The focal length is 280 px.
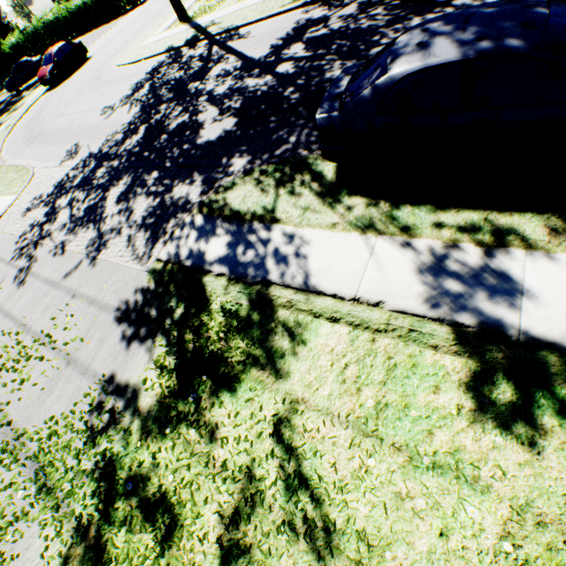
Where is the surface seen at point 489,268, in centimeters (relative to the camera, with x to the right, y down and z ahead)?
(253, -18, 346)

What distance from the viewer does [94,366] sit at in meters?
5.16

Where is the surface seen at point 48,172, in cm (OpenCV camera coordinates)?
(-992, -469, 1196)

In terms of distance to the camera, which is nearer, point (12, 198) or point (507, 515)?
point (507, 515)

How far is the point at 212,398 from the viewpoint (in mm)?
4000

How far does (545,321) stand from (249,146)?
6.72m

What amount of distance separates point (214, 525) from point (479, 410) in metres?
3.13

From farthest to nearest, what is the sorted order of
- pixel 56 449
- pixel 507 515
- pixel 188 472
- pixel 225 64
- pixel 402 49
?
pixel 225 64
pixel 56 449
pixel 402 49
pixel 188 472
pixel 507 515

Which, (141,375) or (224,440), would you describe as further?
(141,375)

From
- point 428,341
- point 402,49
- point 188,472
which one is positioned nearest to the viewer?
point 428,341

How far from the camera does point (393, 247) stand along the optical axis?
161 inches

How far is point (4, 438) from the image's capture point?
198 inches

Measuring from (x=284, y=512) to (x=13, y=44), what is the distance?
7117cm

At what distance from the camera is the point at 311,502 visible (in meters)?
2.96

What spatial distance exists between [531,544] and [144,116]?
14.6 m

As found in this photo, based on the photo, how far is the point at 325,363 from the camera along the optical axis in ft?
12.1

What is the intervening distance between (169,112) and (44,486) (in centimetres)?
1127

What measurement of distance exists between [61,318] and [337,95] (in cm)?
717

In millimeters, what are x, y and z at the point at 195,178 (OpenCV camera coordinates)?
(-2239, -2693, 7273)

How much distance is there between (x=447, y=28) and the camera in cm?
368

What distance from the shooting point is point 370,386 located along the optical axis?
11.0 feet

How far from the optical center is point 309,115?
691cm

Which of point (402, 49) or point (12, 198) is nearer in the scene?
point (402, 49)
